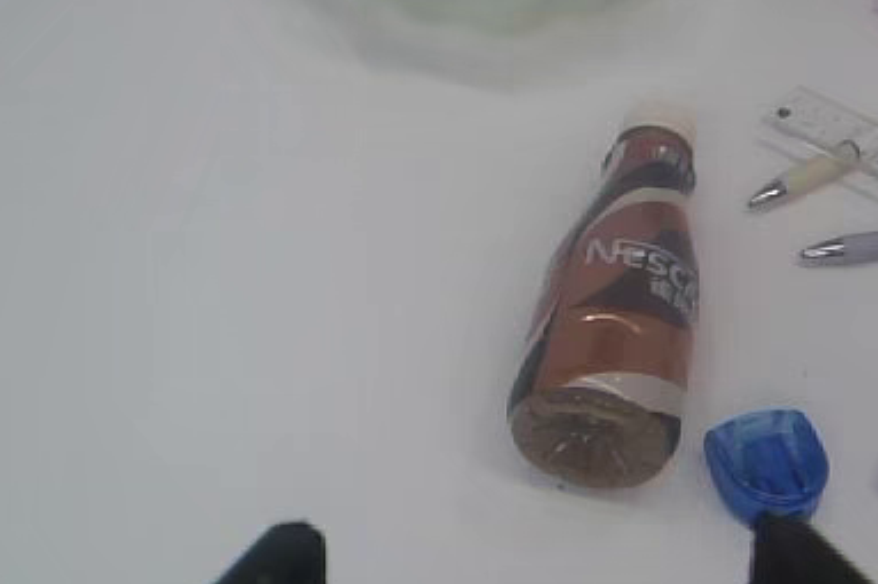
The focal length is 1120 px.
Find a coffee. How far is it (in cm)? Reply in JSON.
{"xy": [610, 308], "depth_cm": 37.4}
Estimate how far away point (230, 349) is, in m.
0.44
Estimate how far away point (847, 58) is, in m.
0.54
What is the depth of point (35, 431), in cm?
41.8
